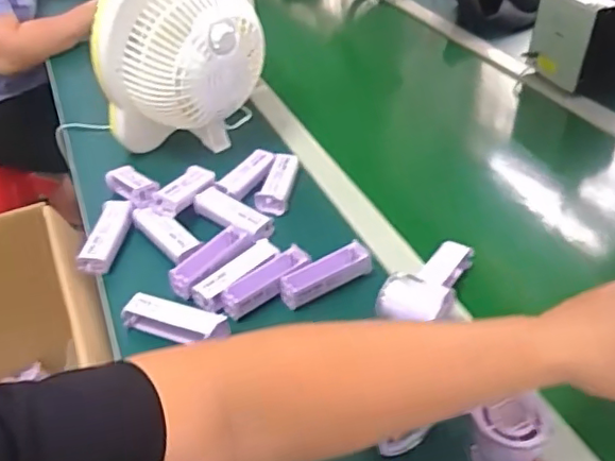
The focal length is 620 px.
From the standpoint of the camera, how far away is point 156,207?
0.739 metres

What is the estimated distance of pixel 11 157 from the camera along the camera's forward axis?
1397mm

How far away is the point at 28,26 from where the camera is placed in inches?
44.38

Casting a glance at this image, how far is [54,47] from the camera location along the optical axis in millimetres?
1161

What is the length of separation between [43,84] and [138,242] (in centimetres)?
75.3

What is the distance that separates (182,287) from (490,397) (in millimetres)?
338

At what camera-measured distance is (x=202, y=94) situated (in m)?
0.792

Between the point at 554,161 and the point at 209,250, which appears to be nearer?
the point at 209,250

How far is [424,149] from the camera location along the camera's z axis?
4.622ft

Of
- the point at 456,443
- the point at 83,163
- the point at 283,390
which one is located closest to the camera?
the point at 283,390

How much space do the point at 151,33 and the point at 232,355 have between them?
0.507m

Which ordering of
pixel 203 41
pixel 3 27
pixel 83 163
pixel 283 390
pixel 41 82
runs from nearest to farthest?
1. pixel 283 390
2. pixel 203 41
3. pixel 83 163
4. pixel 3 27
5. pixel 41 82

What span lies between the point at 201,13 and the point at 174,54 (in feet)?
0.203

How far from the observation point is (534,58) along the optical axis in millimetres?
1049

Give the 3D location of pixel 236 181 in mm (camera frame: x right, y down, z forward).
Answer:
(-95, -66, 800)

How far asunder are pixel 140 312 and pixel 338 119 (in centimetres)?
95.0

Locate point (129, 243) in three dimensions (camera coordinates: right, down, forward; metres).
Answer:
(-0.217, 0.014, 0.739)

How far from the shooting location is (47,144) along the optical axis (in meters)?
1.389

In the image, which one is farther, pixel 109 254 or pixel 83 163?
pixel 83 163

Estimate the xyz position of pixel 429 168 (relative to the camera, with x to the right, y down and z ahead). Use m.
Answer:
(0.270, -0.144, 1.396)

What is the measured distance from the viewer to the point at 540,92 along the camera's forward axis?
1.048 meters

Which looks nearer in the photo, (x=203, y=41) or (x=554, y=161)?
(x=203, y=41)

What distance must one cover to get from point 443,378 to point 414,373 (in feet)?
0.068
